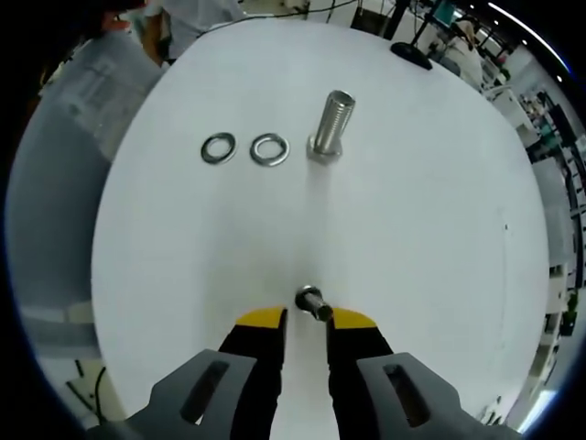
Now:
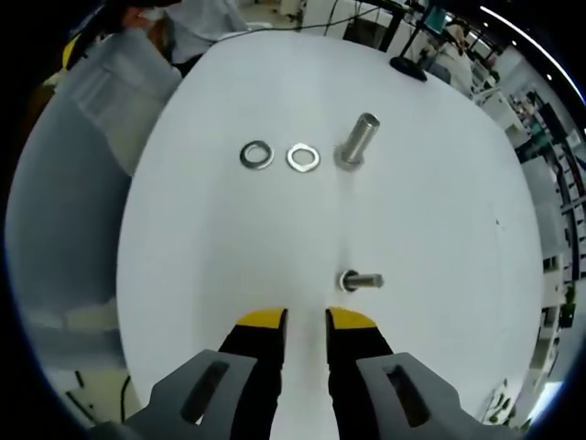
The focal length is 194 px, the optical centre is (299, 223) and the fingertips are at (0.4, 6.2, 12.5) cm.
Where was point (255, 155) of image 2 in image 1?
[217, 148]
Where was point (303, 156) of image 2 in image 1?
[270, 147]
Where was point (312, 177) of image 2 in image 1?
[280, 170]
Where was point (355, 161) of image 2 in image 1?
[331, 152]
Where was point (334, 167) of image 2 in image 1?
[306, 159]
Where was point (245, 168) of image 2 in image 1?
[206, 162]
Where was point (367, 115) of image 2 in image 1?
[338, 94]
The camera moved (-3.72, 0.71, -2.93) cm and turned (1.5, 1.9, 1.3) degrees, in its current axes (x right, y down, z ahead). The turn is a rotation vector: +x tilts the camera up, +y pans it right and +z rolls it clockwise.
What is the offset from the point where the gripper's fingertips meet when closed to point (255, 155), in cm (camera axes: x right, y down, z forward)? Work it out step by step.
Same point in image 1: (217, 148)
Lens distortion: too large to triangulate
Estimated depth ~ 19.1 cm
Right of the camera ~ -4.7 cm
Down from the camera ~ -7.2 cm
Offset = (right, down, depth) - fingertips = (-4.7, -7.2, 19.1) - (0.4, 6.2, 12.5) = (-5.1, -13.4, 6.6) cm
Between the fingers? no
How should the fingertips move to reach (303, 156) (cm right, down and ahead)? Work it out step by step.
Same point in image 1: (270, 147)
Lens distortion: small
Corrected for the turn = (270, 147) rotated by (-1.5, -1.9, -1.3) degrees = (262, 153)
Parallax in x = 262 - 303 = -41 px
Pixels from centre = 262 - 299 = -37 px
Depth = (focal length * move right - pixels from centre * move ahead) / parallax = (194 * (-3.72) - (-37) * (-2.93)) / (-41) = (-721.68 - 108.41) / (-41) = -830.09 / (-41) = 20.2 cm
Right of the camera ~ 0.4 cm
Down from the camera ~ -7.3 cm
Offset = (right, down, depth) - fingertips = (0.4, -7.3, 20.2) - (0.4, 6.2, 12.5) = (0.0, -13.5, 7.7) cm
Between the fingers? no
